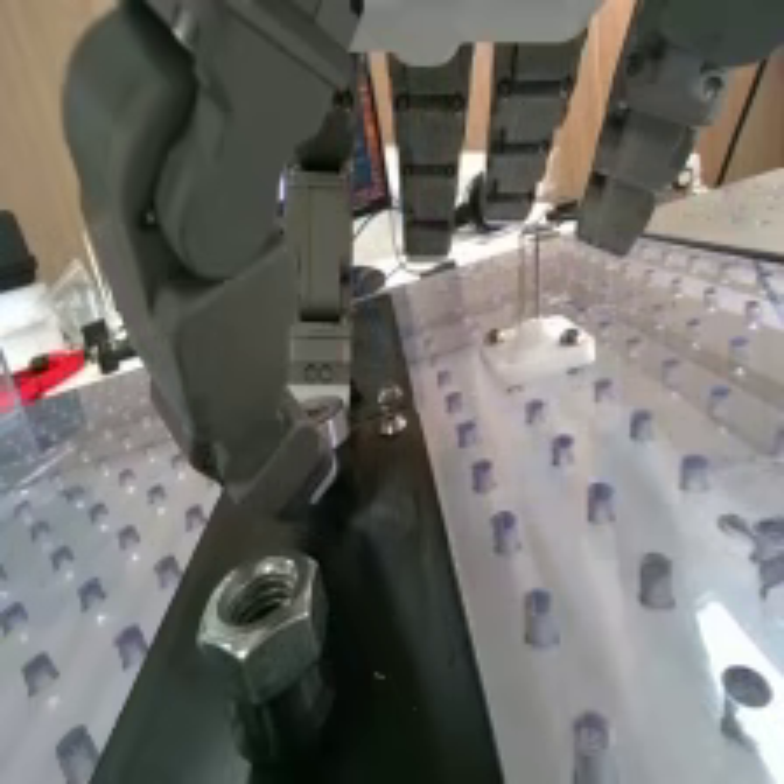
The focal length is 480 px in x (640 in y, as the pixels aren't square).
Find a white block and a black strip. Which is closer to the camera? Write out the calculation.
White block: at (540, 355), depth ≈ 18.8 cm
Black strip: at (393, 656), depth ≈ 8.7 cm
Compare the depths: 8.7 < 18.8
Closer: black strip
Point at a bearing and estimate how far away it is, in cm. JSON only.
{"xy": [327, 418], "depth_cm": 14.0}
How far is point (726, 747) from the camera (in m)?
0.069
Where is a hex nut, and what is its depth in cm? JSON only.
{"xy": [246, 656], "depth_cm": 7.0}
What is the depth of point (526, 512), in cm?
12.4
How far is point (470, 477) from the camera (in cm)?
14.3
